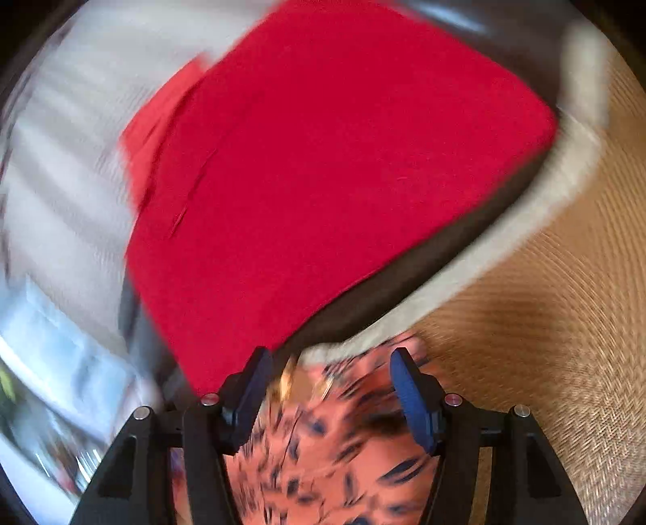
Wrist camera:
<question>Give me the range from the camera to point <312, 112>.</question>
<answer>26.1 cm</answer>
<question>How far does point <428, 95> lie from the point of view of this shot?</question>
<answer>20.5 cm</answer>
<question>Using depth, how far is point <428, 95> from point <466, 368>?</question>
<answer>28.4 cm</answer>
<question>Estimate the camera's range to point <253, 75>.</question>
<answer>27.3 cm</answer>
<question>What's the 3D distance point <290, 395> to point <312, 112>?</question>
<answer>35.3 cm</answer>
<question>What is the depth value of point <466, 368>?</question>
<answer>15.9 cm</answer>
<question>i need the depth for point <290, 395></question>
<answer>27.4 cm</answer>
